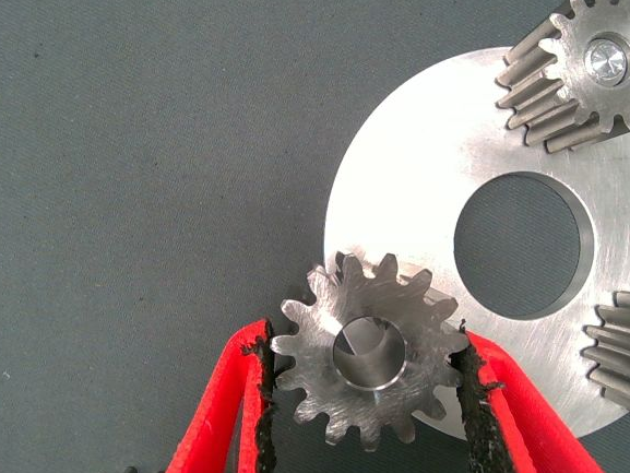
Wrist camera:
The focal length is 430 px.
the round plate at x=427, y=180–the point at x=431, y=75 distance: 36 mm
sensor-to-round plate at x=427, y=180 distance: 144 mm
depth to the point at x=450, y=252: 144 mm
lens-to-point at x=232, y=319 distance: 146 mm
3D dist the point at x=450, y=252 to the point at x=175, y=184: 97 mm
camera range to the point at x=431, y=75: 145 mm
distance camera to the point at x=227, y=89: 148 mm
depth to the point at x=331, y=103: 150 mm
